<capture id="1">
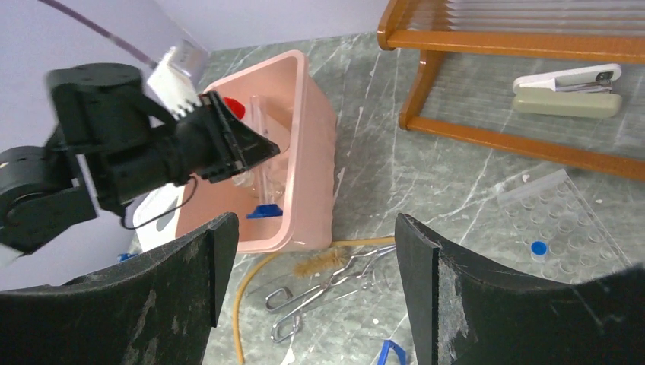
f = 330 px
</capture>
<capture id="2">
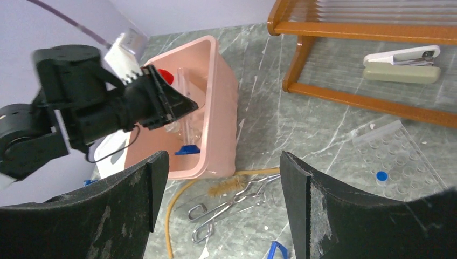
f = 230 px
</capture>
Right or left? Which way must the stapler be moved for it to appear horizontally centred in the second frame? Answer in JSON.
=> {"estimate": "left"}
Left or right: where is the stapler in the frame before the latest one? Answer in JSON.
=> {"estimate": "right"}
